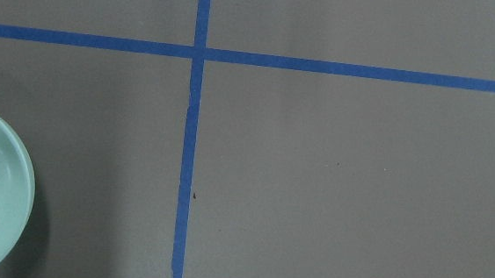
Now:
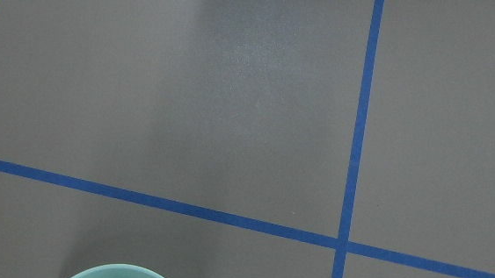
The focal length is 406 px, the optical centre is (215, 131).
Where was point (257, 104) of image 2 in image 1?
out of view
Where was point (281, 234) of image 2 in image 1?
[129, 49]
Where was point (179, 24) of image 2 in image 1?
out of view
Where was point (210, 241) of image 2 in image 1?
[48, 65]
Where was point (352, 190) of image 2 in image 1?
out of view
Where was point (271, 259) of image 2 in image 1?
[120, 77]
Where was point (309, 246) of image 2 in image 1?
[163, 59]
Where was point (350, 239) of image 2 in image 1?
[207, 46]
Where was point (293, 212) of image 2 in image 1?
[140, 23]
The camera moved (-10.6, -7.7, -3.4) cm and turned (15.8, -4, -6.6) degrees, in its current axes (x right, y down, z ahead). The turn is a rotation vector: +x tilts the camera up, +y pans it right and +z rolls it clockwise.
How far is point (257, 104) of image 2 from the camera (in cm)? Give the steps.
In image 1: out of view, so can't triangulate
Depth: about 40.6 cm
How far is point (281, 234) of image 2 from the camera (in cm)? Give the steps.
In image 1: (129, 49)
Lens distortion: small
Without the rotation = (129, 49) rotated by (-15.8, 4, 6.6) degrees = (163, 155)
Parallax in x = 163 - 281 = -118 px
Pixels from centre = 163 - 215 = -52 px
Depth = (focal length * move right - pixels from centre * move ahead) / parallax = (406 * (-10.6) - (-52) * (-3.4)) / (-118) = (-4303.6 - 176.8) / (-118) = -4480.4 / (-118) = 38.0 cm
